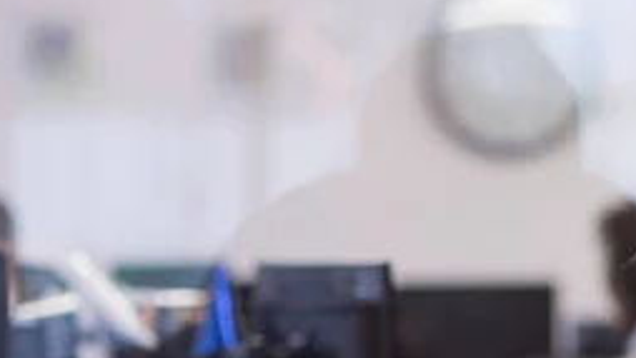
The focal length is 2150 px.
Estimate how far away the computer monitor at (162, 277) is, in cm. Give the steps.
Edges: (112, 274), (211, 276)
True span ≈ 31.5 cm
Span in pixels = sqrt((211 - 112)^2 + (276 - 274)^2) = 99 px
Depth = focal length * true span / span in pixels = 2150 * 31.5 / 99 = 684.1 cm
